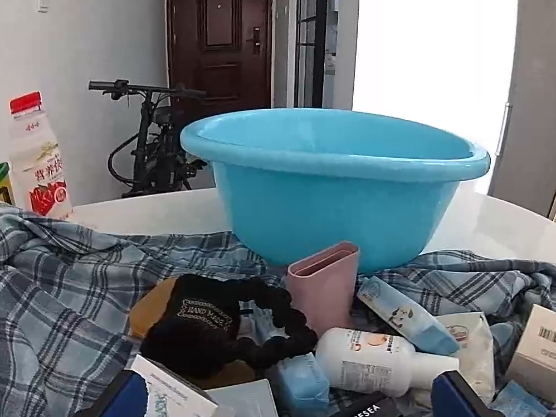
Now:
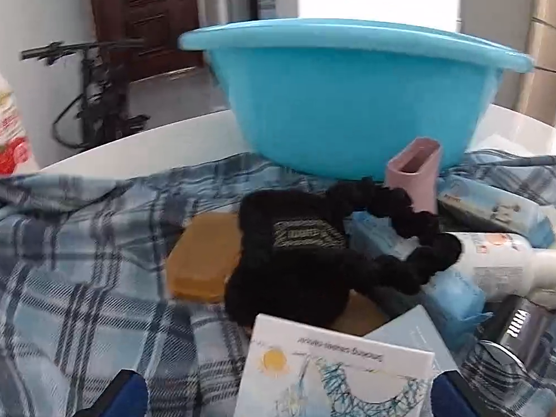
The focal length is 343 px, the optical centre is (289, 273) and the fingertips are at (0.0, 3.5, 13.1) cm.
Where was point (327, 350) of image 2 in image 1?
[161, 384]
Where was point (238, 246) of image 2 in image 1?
[164, 309]
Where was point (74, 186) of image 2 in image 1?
[87, 236]
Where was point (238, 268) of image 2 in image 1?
[154, 324]
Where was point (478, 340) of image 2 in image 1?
out of view
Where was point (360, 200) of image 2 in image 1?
[249, 293]
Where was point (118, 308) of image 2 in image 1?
[86, 331]
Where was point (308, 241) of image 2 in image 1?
[197, 316]
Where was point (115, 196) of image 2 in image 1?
[116, 250]
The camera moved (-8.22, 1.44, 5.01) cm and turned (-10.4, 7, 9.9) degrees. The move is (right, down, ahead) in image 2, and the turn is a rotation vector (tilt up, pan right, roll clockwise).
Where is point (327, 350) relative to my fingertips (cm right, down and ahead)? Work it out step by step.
Same point in image 1: (161, 384)
Lens distortion: too large to triangulate
Depth by eye ≈ 9.8 cm
Right of the camera = (x - centre x) · depth / focal length = (327 - 289) · 9.8 / 343 = 1.1 cm
Down from the camera = (y - centre y) · depth / focal length = (350 - 273) · 9.8 / 343 = 2.2 cm
From the fingertips = (right, down, depth) - fingertips = (1.1, 2.2, 9.8) - (0.0, 3.5, 13.1) = (1.1, -1.3, -3.3) cm
Between the fingers? no
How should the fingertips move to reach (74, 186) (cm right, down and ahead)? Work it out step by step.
Same point in image 1: (87, 236)
Lens distortion: too large to triangulate
Depth by eye ≈ 20.6 cm
Right of the camera ≈ -15.5 cm
Down from the camera ≈ -6.3 cm
From the fingertips = (right, down, depth) - fingertips = (-15.5, -6.3, 20.6) - (0.0, 3.5, 13.1) = (-15.5, -9.8, 7.5) cm
Between the fingers? no
